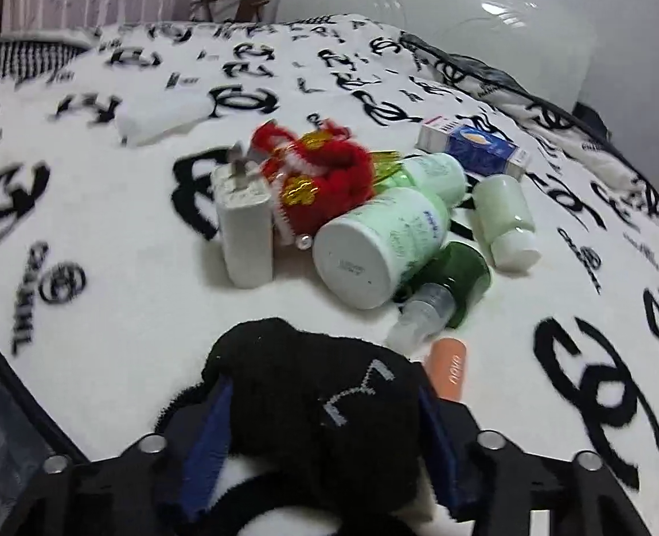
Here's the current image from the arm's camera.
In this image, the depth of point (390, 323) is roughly 16.4 centimetres.
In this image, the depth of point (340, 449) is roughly 8.4 centimetres.
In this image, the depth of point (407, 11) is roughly 151.1 centimetres.
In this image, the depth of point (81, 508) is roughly 5.2 centimetres.
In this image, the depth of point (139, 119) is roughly 24.2 centimetres.
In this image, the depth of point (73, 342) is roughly 11.3 centimetres.
